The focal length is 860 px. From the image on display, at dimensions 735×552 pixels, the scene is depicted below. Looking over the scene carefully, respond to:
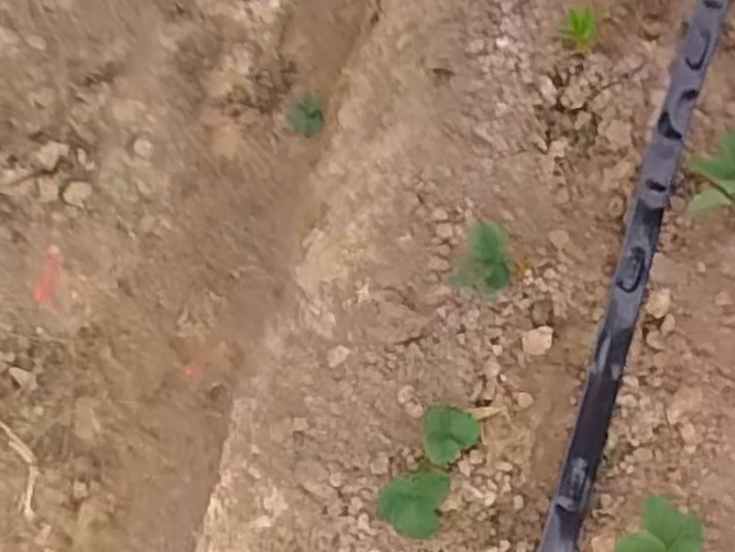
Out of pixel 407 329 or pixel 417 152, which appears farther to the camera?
pixel 417 152

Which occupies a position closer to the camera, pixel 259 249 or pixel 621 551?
pixel 621 551

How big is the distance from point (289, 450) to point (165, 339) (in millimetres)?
398

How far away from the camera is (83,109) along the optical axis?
1111 millimetres

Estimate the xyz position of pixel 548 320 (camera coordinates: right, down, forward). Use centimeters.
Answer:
(13.2, 3.2, 60.8)

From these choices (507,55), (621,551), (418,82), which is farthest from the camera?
(418,82)

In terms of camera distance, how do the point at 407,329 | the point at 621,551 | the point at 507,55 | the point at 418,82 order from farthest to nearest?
1. the point at 418,82
2. the point at 507,55
3. the point at 407,329
4. the point at 621,551

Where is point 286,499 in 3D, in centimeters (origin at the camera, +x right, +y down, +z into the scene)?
(-5.7, 16.4, 63.5)

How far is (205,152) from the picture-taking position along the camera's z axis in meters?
1.08

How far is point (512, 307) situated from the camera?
0.62 meters

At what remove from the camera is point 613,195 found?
61.5 centimetres

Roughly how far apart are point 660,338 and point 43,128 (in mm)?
815

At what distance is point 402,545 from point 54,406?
1.809 ft

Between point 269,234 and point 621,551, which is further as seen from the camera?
point 269,234

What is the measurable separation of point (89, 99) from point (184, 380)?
0.38 metres

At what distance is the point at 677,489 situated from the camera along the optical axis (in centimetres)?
55.5

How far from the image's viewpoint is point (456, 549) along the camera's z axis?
0.58 m

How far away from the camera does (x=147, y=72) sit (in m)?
1.12

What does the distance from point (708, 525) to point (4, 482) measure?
0.77m

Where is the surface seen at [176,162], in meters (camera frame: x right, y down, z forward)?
(-0.221, -0.132, 1.077)

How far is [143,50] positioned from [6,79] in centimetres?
16.1

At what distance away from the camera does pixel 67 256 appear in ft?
3.48

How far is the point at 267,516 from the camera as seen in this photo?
647 millimetres
